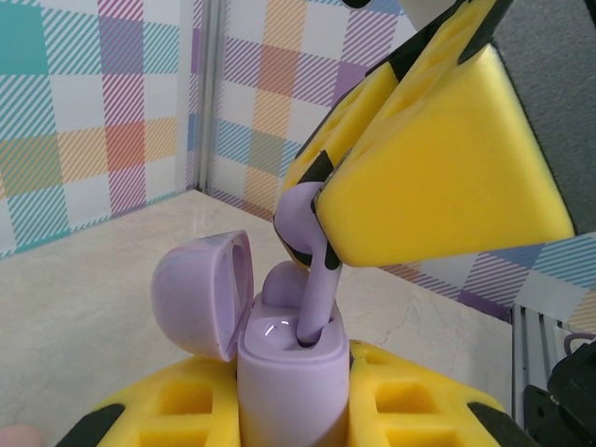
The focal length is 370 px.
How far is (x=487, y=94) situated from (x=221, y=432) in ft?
0.221

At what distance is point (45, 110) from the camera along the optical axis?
21.94 inches

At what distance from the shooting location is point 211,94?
828 millimetres

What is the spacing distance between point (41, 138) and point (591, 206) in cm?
68.5

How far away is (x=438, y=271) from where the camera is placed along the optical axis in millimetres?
737

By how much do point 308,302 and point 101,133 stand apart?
27.61 inches

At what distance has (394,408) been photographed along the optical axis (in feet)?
0.240

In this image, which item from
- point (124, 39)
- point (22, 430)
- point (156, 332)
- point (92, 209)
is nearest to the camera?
point (22, 430)

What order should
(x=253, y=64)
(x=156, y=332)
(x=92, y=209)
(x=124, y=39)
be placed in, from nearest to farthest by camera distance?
(x=156, y=332)
(x=124, y=39)
(x=92, y=209)
(x=253, y=64)

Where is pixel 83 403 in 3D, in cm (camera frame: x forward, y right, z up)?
(37.3, -22.0, -18.5)

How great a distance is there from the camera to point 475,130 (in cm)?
5.9

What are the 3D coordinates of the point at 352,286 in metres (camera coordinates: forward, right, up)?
(0.643, 0.094, -0.109)

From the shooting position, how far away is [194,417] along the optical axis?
6.2cm

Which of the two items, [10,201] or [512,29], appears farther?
[10,201]

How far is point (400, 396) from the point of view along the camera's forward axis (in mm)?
73

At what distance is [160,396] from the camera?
0.068 meters

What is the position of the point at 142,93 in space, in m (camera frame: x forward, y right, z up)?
(0.702, -0.298, 0.249)

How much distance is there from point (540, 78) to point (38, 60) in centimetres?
65.9

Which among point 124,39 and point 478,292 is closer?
point 124,39

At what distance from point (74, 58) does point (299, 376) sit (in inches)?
26.73

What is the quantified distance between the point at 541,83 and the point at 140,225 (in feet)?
2.353

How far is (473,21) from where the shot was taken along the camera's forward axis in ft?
0.238

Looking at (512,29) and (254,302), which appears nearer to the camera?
(512,29)
